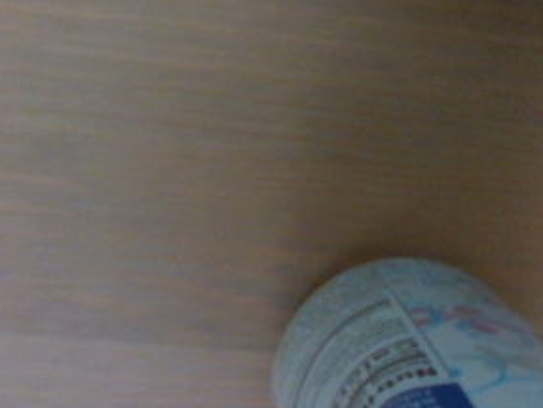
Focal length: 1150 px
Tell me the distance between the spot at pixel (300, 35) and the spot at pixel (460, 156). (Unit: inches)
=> About 1.8 inches apart.
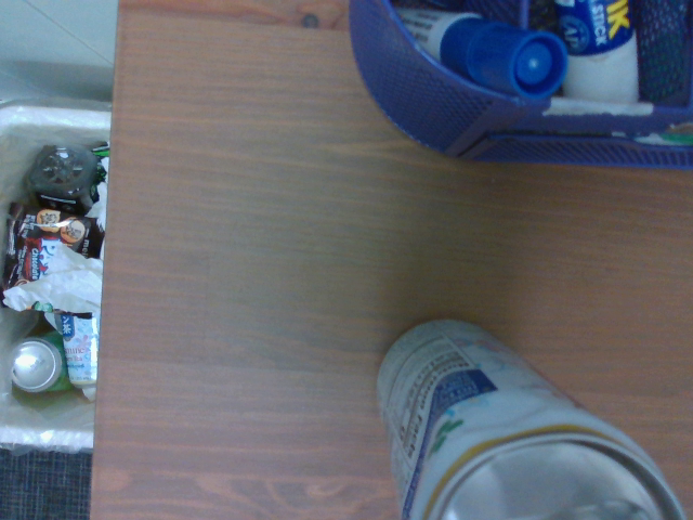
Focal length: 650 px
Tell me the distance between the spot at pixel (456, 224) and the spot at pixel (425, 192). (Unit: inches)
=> About 0.8 inches apart.
